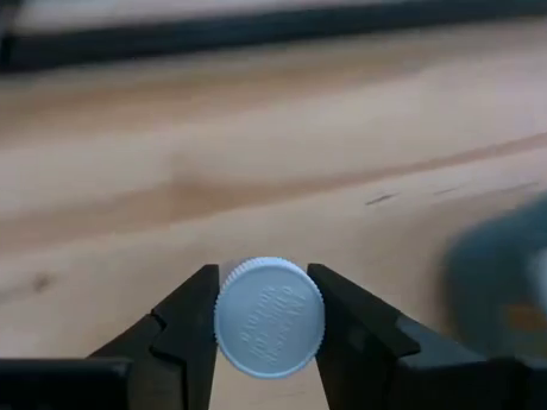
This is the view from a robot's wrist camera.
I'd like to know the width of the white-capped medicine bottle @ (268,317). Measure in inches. 1.0 in
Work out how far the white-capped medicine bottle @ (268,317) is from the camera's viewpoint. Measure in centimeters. 8.4 cm
